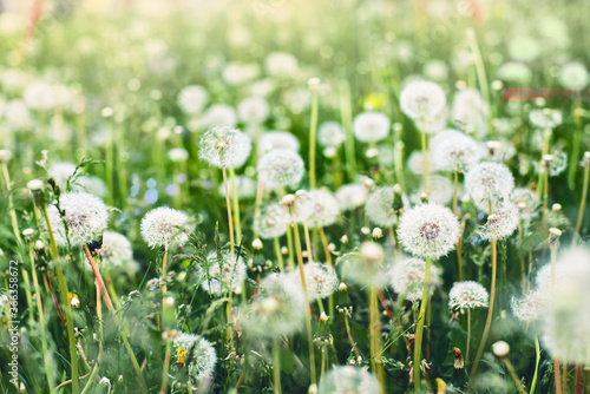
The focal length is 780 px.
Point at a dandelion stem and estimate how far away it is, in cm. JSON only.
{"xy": [307, 306], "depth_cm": 51.5}
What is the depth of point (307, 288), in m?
0.557
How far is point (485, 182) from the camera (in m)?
0.564
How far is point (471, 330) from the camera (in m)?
0.560
